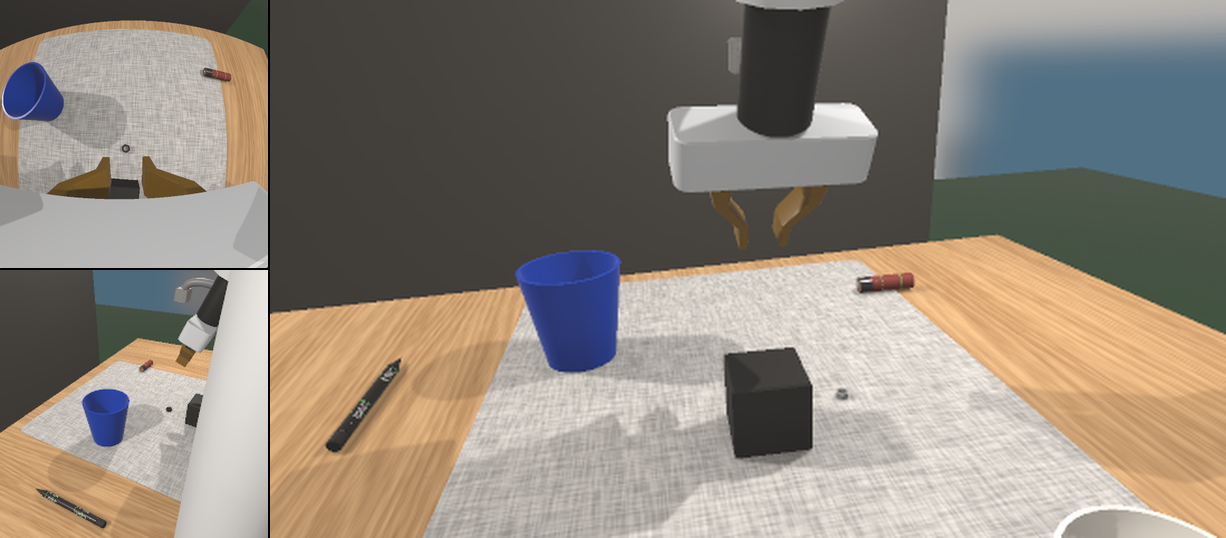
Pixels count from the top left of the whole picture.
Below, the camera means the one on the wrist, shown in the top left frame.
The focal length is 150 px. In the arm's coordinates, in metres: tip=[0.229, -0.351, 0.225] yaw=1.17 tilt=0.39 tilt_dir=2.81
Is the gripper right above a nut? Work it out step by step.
Nut: at (123, 149)
Spot straight below the gripper: (128, 159)
Offset right in the picture ≈ -0.008 m
Offset up in the picture ≈ 0.016 m
Picture right, in the arm's axes = (cos(yaw), sin(yaw)) = (cos(1.17), sin(1.17)) = (0.390, 0.921)
Picture up, in the arm's axes = (-sin(yaw), cos(yaw)) = (-0.921, 0.390)
Move = offset right · picture right + offset up · picture up = -0.008 · (0.390, 0.921) + 0.016 · (-0.921, 0.390) = (-0.018, -0.001) m
Target = tip + move = (0.229, -0.351) + (-0.018, -0.001) = (0.211, -0.352) m
Distance to move = √((-0.018)² + (-0.001)²) = 0.018 m
Lined up (within 0.02 m)? 0.018 < 0.02, so yes
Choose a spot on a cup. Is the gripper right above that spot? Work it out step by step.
Cup: at (29, 92)
Spot straight below the gripper: (128, 159)
Offset right in the picture ≈ -0.181 m
Offset up in the picture ≈ 0.119 m
Picture right, in the arm's axes = (cos(yaw), sin(yaw)) = (cos(1.17), sin(1.17)) = (0.390, 0.921)
Picture up, in the arm's axes = (-sin(yaw), cos(yaw)) = (-0.921, 0.390)
Move = offset right · picture right + offset up · picture up = -0.181 · (0.390, 0.921) + 0.119 · (-0.921, 0.390) = (-0.180, -0.120) m
Target = tip + move = (0.229, -0.351) + (-0.180, -0.120) = (0.049, -0.471) m
Distance to move = √((-0.180)² + (-0.120)²) = 0.216 m
Lined up (within 0.02 m)? 0.216 ≥ 0.02, so no
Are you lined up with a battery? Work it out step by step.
Battery: at (216, 74)
Spot straight below the gripper: (128, 159)
Offset right in the picture ≈ 0.181 m
Offset up in the picture ≈ 0.158 m
Picture right, in the arm's axes = (cos(yaw), sin(yaw)) = (cos(1.17), sin(1.17)) = (0.390, 0.921)
Picture up, in the arm's axes = (-sin(yaw), cos(yaw)) = (-0.921, 0.390)
Move = offset right · picture right + offset up · picture up = 0.181 · (0.390, 0.921) + 0.158 · (-0.921, 0.390) = (-0.075, 0.228) m
Target = tip + move = (0.229, -0.351) + (-0.075, 0.228) = (0.154, -0.123) m
Distance to move = √((-0.075)² + 0.228²) = 0.240 m
Lined up (within 0.02 m)? 0.240 ≥ 0.02, so no
